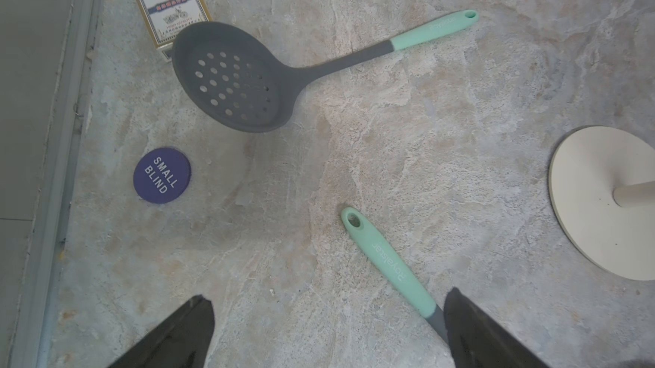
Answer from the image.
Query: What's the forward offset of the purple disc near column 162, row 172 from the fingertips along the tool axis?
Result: ~131 mm
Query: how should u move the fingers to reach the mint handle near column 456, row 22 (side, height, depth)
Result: Right: 138 mm, up: 93 mm, forward: 247 mm
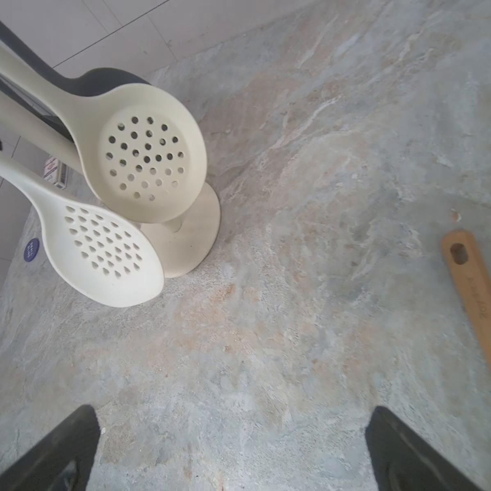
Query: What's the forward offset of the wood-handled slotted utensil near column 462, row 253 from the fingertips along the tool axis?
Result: ~139 mm
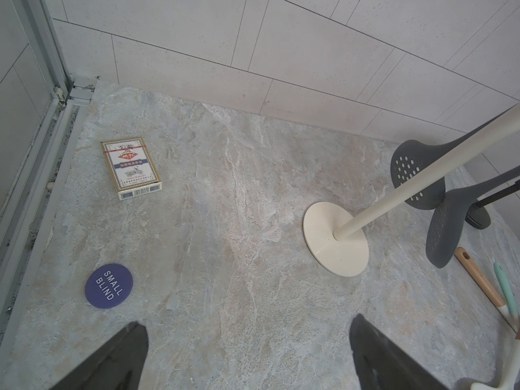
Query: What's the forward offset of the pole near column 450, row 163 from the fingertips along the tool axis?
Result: ~164 mm
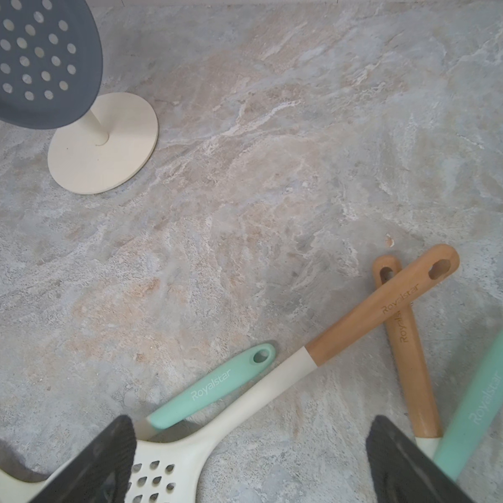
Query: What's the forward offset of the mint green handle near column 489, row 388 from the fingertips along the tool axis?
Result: ~71 mm
